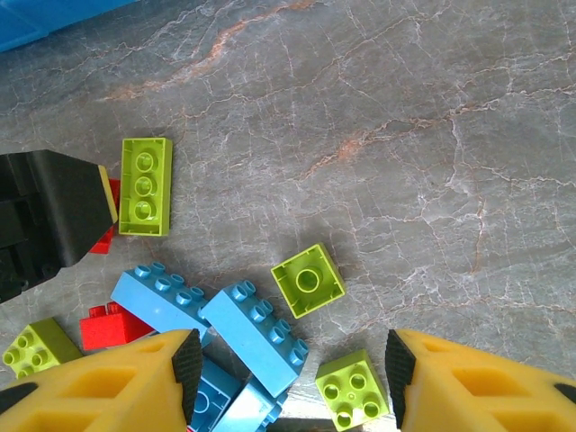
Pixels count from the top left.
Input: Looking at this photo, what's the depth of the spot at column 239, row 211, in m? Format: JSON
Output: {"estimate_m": 0.230}
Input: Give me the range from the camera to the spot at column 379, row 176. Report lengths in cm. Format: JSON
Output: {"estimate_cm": 21.2}
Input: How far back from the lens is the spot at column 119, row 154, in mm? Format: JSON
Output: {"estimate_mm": 249}
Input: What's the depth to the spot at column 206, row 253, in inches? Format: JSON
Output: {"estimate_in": 9.2}
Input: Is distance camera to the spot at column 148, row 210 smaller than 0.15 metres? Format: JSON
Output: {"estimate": false}
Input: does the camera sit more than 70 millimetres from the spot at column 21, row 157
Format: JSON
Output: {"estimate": true}
